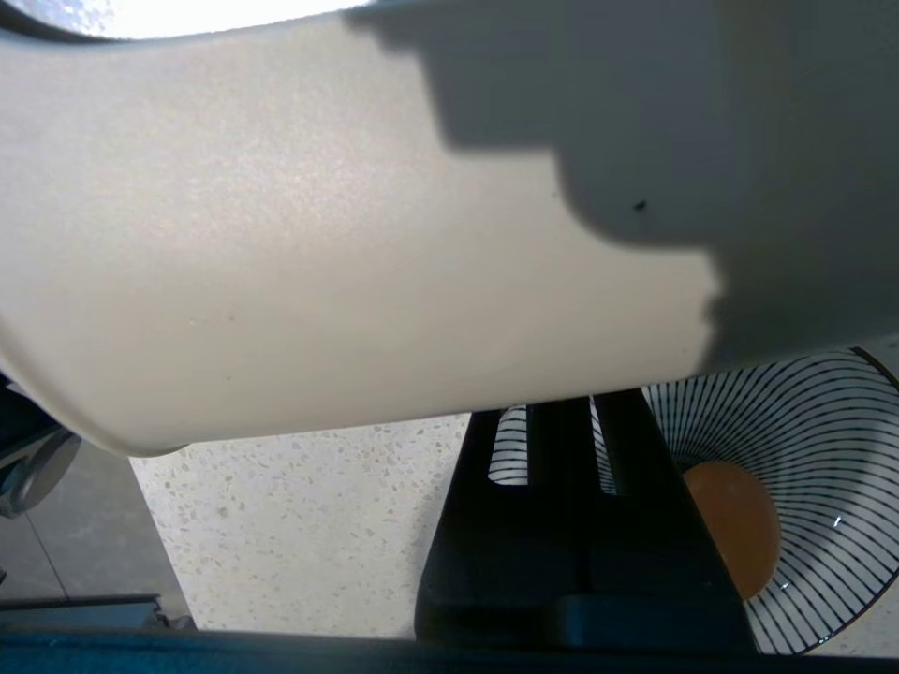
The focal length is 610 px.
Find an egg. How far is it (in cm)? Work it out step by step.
Location: (734, 524)
Edge pixels: (713, 461), (770, 577)
Apparent span = sqrt((770 - 713)**2 + (577 - 461)**2) = 129 px
Actual span ~ 5.0 cm
Distance = focal length * actual span / apparent span = 610 * 5.0 / 129 = 23.6 cm
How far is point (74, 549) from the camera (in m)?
1.223
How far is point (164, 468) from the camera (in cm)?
26.1
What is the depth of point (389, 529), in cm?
27.2
